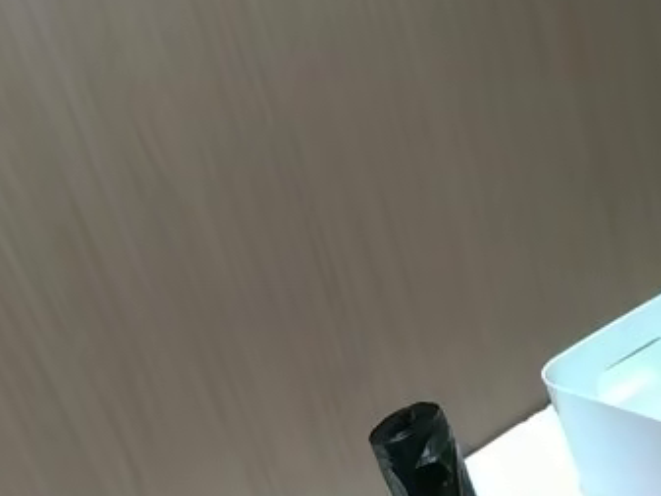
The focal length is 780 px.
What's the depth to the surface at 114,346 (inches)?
20.5 in
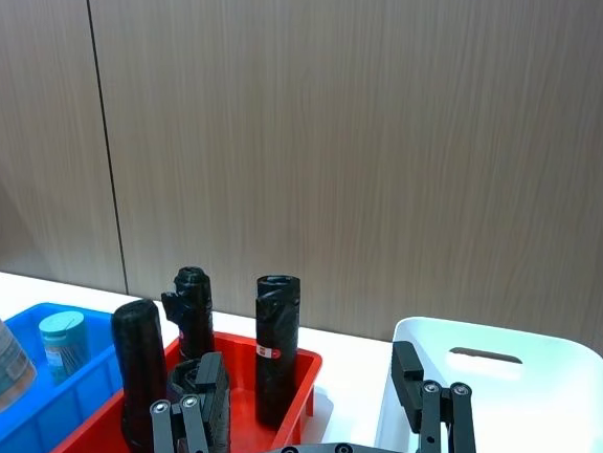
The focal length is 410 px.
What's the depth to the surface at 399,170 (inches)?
21.3 in
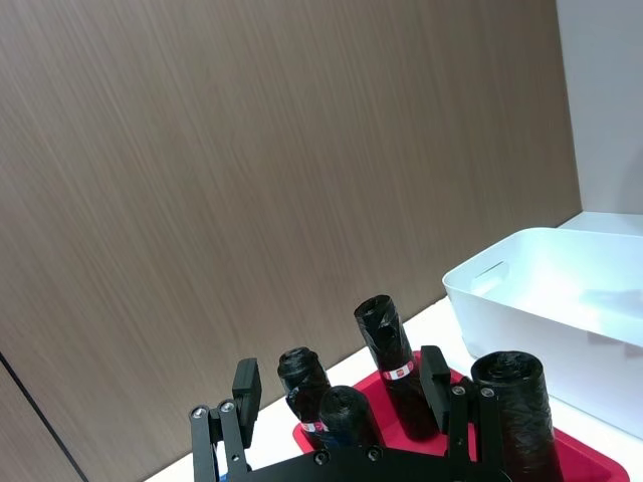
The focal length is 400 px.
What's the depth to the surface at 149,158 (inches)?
18.6 in
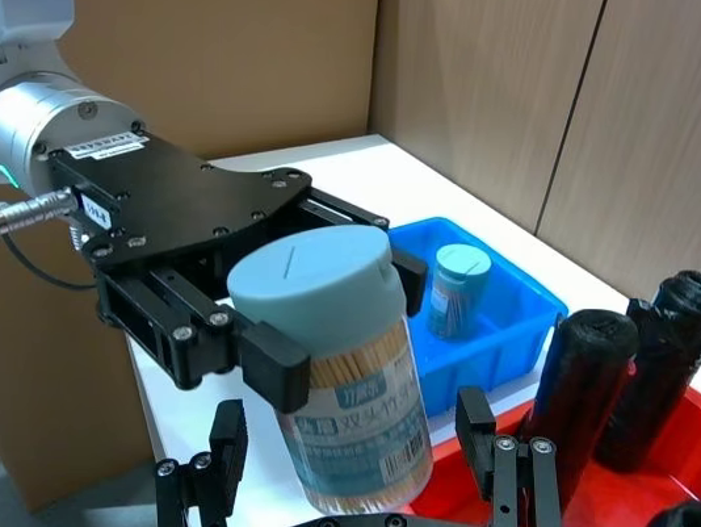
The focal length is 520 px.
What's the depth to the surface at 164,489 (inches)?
5.2 in
